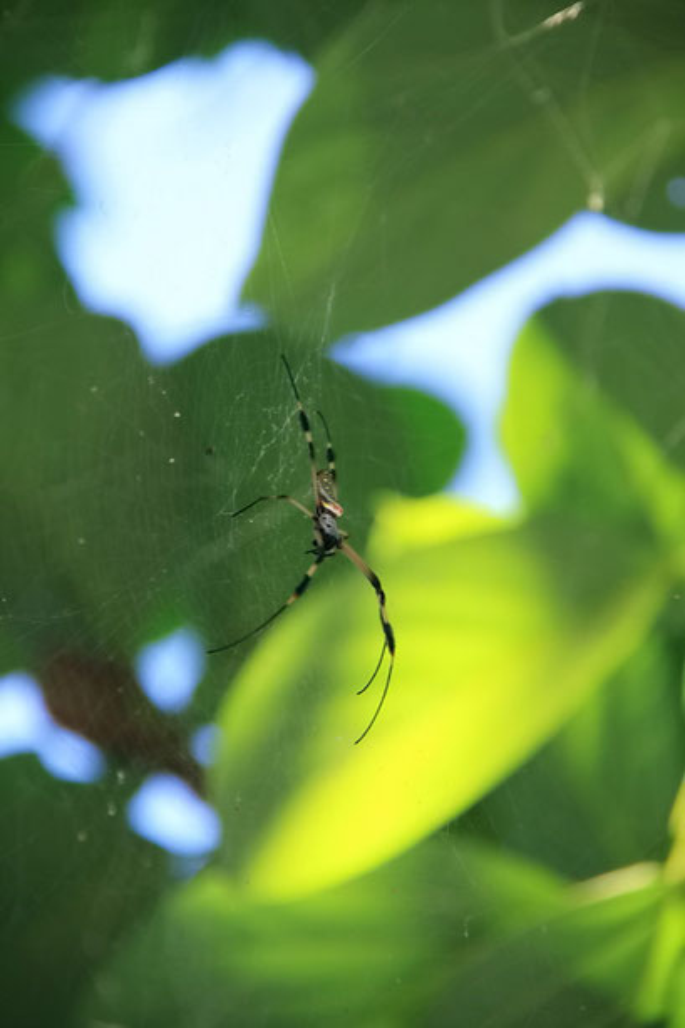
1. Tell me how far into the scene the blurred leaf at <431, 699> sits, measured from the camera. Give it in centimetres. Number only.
48.1
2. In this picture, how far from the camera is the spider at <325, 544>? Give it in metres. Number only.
0.470
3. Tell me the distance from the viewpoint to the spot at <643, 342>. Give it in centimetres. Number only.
52.1
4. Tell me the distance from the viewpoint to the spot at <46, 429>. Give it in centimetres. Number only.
45.1
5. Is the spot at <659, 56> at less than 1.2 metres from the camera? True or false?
True.
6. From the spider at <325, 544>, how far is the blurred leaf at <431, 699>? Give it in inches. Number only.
2.2
